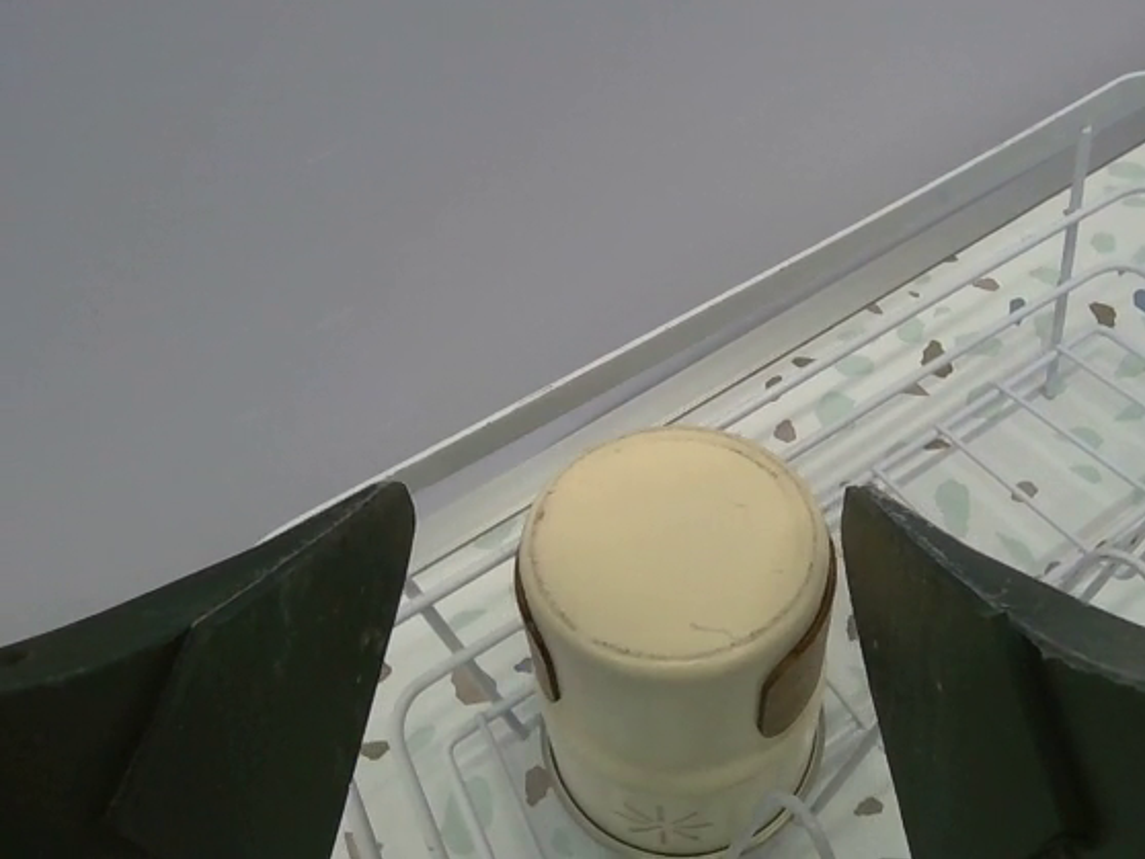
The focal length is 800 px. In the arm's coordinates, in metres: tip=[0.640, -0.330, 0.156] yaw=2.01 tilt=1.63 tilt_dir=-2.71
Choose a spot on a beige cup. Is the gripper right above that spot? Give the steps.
Beige cup: at (676, 626)
Going straight down, the gripper lands at: (642, 557)
Error right in the image ≈ 0.007 m
Error up in the image ≈ -0.015 m
Image right, in the arm's axes = (cos(yaw), sin(yaw)) = (cos(2.01), sin(2.01)) = (-0.425, 0.905)
Image up, in the arm's axes = (-sin(yaw), cos(yaw)) = (-0.905, -0.425)
Move = error right × image right + error up × image up = 0.007 × (-0.425, 0.905) + (-0.015) × (-0.905, -0.425) = (0.011, 0.013) m
New position = tip + move = (0.640, -0.330) + (0.011, 0.013) = (0.651, -0.317) m
Distance to move = √(0.011² + 0.013²) = 0.017 m
Lined up (within 0.02 m)? 0.017 < 0.02, so yes
